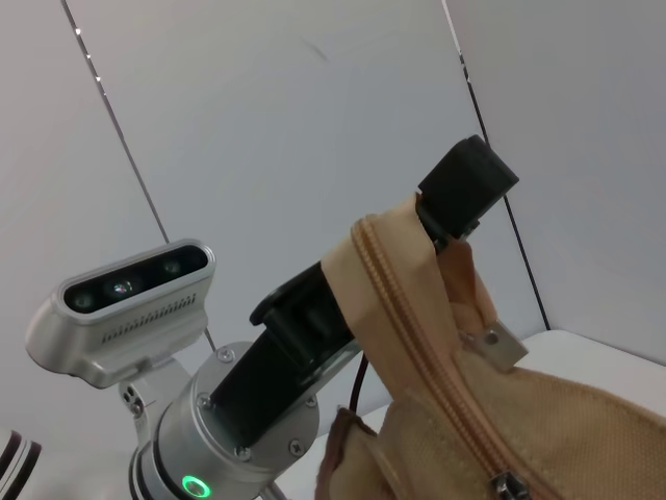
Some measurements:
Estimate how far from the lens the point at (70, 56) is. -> 66.2 cm.
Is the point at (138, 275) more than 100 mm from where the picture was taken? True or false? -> True.
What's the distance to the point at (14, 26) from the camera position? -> 64.6 cm.
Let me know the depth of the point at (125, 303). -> 24.7 cm.
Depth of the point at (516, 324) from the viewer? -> 83.2 cm.
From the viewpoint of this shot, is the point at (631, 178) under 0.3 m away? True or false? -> False.
